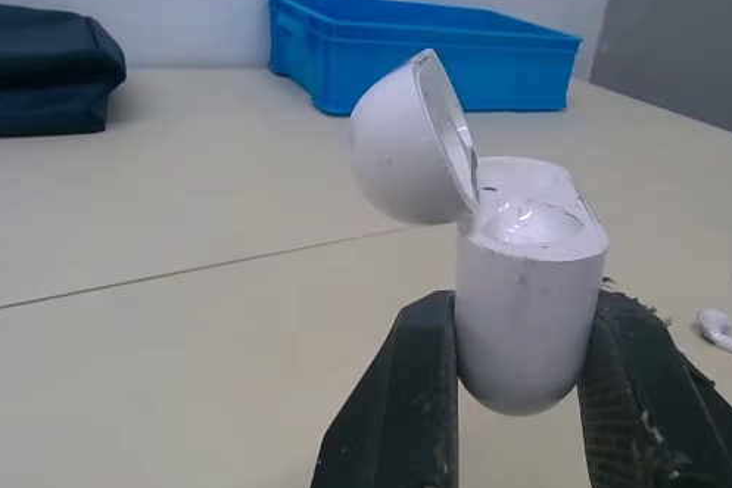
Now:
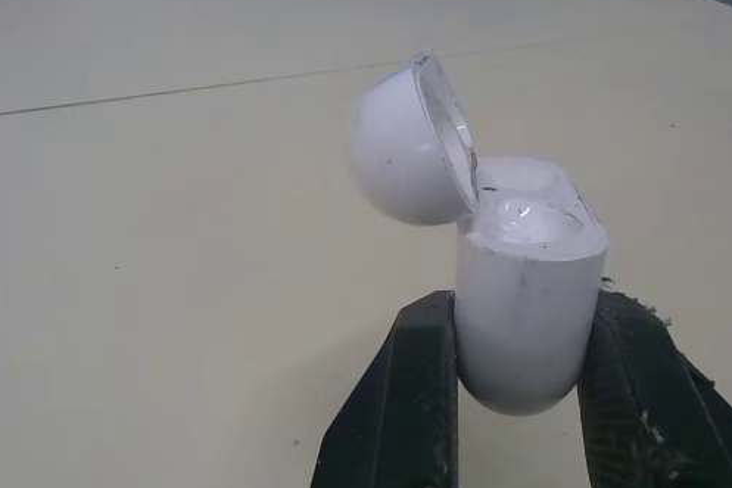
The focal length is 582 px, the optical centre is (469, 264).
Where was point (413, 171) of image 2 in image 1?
moved
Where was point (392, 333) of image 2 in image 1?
on the gripper
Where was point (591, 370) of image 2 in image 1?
on the gripper
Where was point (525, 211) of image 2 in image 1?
moved
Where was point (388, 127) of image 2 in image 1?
moved
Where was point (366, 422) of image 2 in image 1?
on the gripper
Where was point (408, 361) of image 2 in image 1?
on the gripper
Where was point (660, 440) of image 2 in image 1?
on the gripper
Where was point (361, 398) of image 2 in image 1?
on the gripper
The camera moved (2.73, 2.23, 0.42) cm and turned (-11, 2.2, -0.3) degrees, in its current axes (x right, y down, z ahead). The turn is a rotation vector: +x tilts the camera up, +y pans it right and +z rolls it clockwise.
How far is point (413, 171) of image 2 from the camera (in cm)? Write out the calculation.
Same point in image 1: it moved, so can't triangulate
Estimated depth ≈ 7.3 cm
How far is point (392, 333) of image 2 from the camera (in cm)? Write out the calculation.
Same point in image 1: it moves with the camera, so can't triangulate
Estimated depth ≈ 7.9 cm
